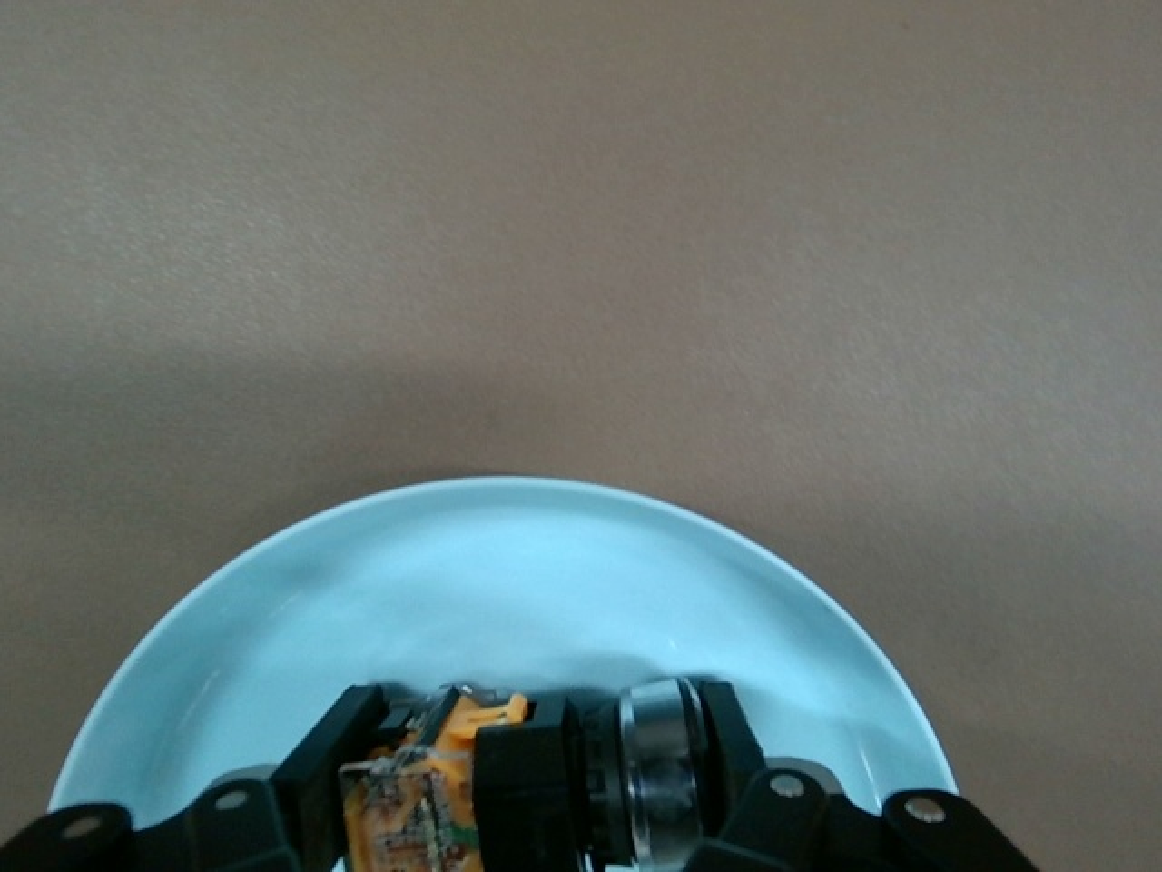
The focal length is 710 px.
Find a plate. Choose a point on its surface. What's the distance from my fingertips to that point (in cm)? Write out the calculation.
Where the fingertips would meet: pixel (542, 710), depth ~ 16.4 cm
Plate: pixel (505, 582), depth ~ 15.2 cm
Forward = object depth - fingertip depth = 15.2 - 16.4 = -1.2 cm
Right of the fingertips ~ -0.7 cm
Down from the fingertips ~ -3.2 cm
Distance = sqrt(forward**2 + right**2 + down**2) = sqrt((-1.2)**2 + (-0.7)**2 + (-3.2)**2) = 3.5 cm
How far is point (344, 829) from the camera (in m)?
0.132
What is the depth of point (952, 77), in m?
0.147
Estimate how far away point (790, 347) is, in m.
0.151
